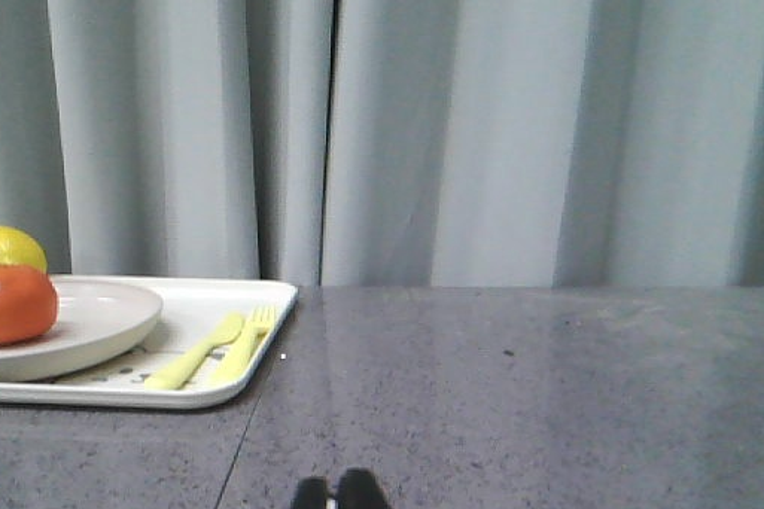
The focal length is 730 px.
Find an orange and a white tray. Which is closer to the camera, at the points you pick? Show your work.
Orange: at (2, 304), depth ≈ 50.4 cm
White tray: at (194, 301), depth ≈ 65.0 cm
Compare the depths: 50.4 < 65.0
Closer to the camera: orange
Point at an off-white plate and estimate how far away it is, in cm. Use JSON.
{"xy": [104, 316], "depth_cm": 60.3}
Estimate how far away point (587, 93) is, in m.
0.656
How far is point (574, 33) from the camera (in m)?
0.634
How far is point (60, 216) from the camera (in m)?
0.763
